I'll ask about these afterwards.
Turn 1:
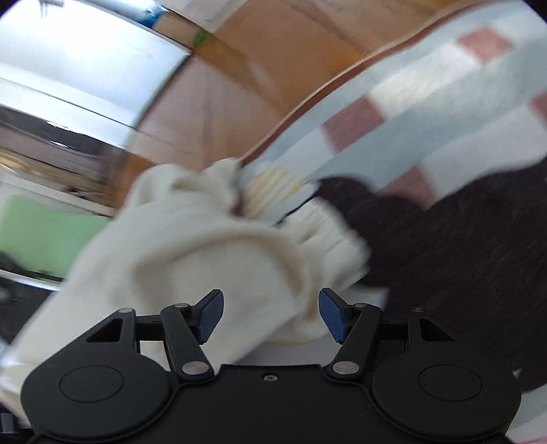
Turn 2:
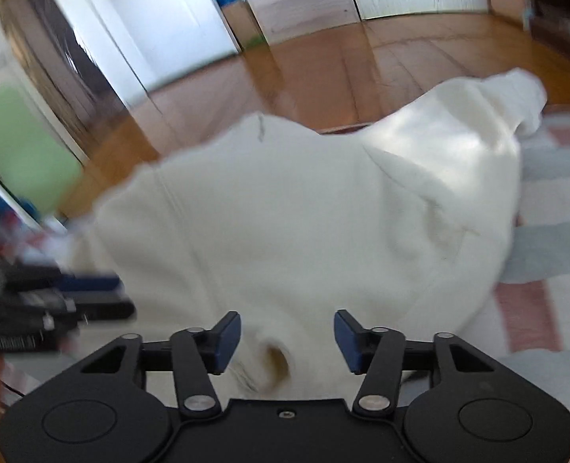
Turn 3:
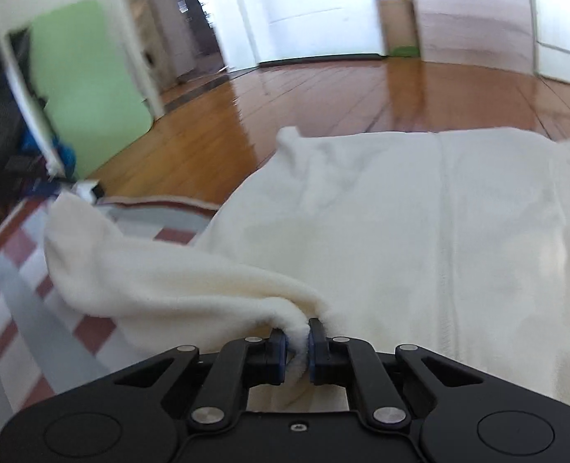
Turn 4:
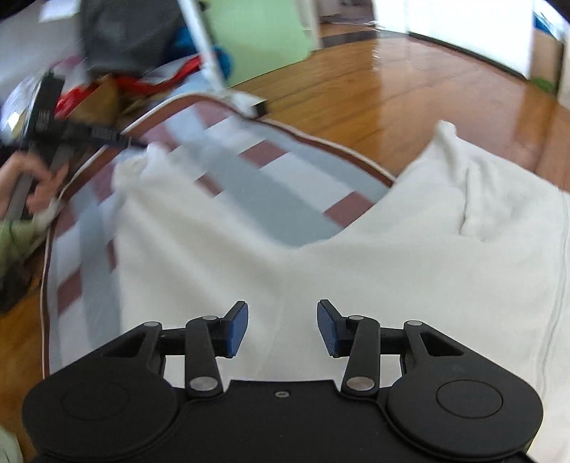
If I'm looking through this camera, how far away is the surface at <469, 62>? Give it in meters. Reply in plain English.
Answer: Estimated at 0.640 m.
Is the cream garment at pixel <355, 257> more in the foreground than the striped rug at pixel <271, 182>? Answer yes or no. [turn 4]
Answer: Yes
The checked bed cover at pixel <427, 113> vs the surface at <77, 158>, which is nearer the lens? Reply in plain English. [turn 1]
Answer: The checked bed cover at pixel <427, 113>.
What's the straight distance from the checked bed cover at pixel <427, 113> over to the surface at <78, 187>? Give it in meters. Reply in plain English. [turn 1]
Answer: Close to 2.701 m.
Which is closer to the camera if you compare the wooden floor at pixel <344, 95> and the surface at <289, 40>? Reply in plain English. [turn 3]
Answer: That's the wooden floor at pixel <344, 95>.
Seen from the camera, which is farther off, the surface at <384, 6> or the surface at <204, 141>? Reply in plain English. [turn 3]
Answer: The surface at <384, 6> is deeper.
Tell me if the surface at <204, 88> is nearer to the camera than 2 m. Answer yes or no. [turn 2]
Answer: Yes
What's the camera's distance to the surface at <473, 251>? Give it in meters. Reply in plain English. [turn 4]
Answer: Its depth is about 0.224 m.
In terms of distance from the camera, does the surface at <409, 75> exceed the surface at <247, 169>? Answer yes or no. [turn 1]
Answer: No
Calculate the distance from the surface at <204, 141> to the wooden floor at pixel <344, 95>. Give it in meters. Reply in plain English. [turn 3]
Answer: Around 0.354 m.
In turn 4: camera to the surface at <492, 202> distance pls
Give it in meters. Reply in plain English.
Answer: Roughly 0.255 m.
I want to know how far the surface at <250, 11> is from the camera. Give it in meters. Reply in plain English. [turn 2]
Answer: Its depth is about 1.105 m.
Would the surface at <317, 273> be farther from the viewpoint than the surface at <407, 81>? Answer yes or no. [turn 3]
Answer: No
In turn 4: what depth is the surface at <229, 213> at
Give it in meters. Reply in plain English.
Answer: Roughly 0.317 m from the viewpoint.
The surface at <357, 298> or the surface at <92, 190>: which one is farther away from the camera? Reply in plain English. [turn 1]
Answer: The more distant is the surface at <92, 190>.
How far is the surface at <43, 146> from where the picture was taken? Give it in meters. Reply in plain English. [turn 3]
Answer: The surface at <43, 146> sits about 0.572 m away.
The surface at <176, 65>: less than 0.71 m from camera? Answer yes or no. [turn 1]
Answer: No
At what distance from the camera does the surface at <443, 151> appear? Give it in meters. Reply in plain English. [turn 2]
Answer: Estimated at 0.299 m.
